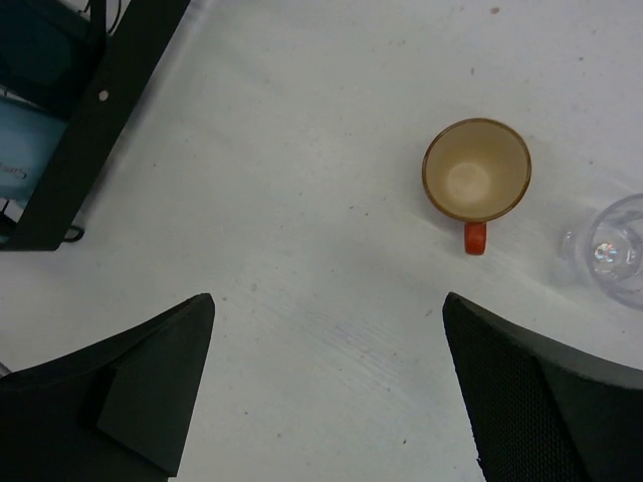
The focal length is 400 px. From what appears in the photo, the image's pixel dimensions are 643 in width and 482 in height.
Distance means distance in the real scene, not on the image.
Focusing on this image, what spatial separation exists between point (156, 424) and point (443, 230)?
0.242m

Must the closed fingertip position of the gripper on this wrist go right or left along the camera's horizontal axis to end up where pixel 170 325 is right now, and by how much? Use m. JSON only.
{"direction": "left", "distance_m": 0.043}

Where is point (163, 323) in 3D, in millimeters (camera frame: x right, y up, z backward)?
(-46, -21, -109)

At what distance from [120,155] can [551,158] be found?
36.3 centimetres

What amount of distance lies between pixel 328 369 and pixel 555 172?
0.737 feet

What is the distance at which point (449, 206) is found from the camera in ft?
0.874

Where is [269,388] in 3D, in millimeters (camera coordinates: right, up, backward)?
(-50, -117, -329)

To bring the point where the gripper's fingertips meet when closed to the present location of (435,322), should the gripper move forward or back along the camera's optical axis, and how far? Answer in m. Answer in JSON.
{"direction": "forward", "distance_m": 0.148}

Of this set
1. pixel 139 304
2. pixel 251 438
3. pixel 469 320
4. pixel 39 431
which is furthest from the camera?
pixel 139 304

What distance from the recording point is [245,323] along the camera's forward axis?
1.095 ft

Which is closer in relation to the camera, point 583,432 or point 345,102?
point 583,432

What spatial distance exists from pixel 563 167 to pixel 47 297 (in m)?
0.466

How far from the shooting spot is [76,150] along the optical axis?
1.005 ft

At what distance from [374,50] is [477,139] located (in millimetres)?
117

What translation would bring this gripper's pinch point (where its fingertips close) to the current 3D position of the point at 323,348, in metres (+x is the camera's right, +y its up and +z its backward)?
(-0.004, -0.064, -0.169)

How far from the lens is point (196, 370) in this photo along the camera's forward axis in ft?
0.425

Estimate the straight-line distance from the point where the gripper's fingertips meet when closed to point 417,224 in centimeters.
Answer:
17.0

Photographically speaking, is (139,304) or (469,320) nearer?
(469,320)

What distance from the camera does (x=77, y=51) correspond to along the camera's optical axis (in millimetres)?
281

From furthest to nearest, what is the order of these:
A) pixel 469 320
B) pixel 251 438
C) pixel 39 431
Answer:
1. pixel 251 438
2. pixel 469 320
3. pixel 39 431

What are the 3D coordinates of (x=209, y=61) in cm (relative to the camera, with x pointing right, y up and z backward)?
(-10.5, 16.2, -34.3)

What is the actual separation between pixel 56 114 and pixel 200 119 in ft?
0.355

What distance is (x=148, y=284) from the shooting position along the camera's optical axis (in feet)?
1.167

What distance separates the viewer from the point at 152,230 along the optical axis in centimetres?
35.5

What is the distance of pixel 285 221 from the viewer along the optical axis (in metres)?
0.326

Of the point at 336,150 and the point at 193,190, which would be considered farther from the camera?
the point at 193,190

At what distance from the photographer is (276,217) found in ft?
1.075
